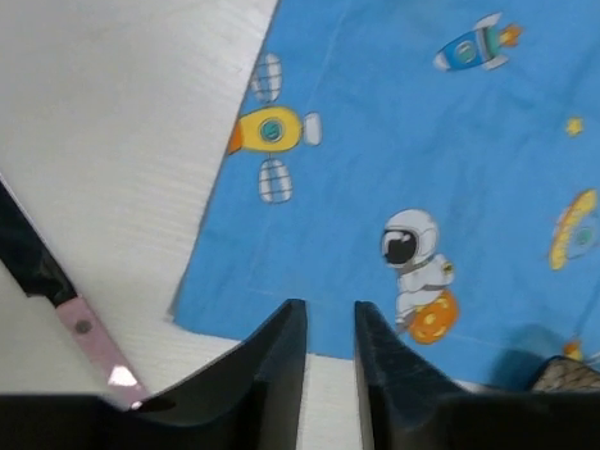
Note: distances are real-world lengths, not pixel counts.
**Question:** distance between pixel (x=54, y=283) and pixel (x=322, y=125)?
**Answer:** 5.3in

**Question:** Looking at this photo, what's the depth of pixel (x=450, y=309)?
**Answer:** 11.5in

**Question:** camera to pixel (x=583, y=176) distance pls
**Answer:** 12.4in

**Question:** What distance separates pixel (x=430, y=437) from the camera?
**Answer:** 1.2in

